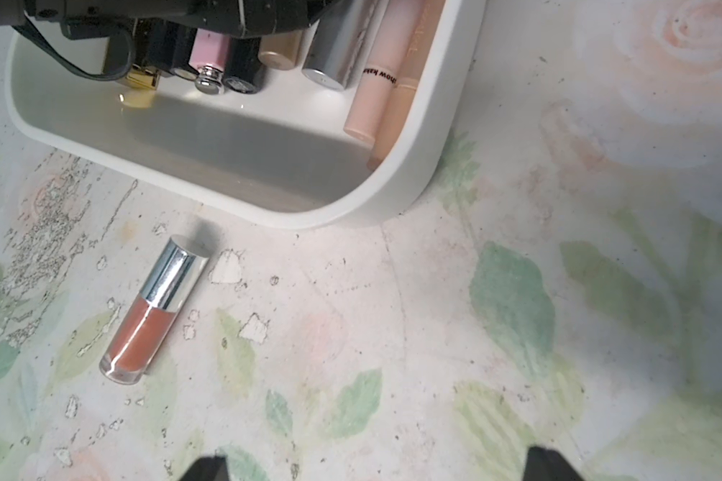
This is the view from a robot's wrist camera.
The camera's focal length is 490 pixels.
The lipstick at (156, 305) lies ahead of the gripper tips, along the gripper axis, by 139 mm.
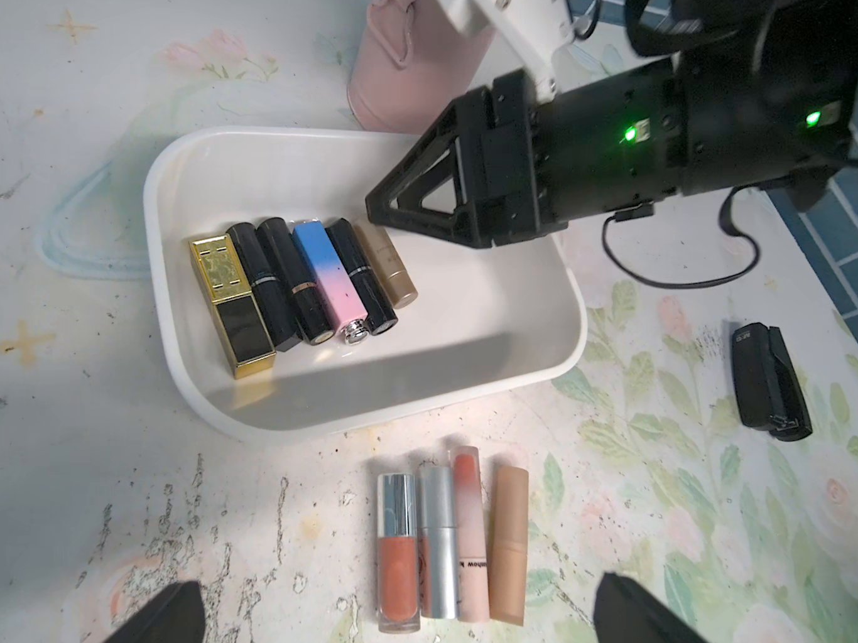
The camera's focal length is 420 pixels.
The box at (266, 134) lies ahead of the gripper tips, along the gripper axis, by 202 mm.
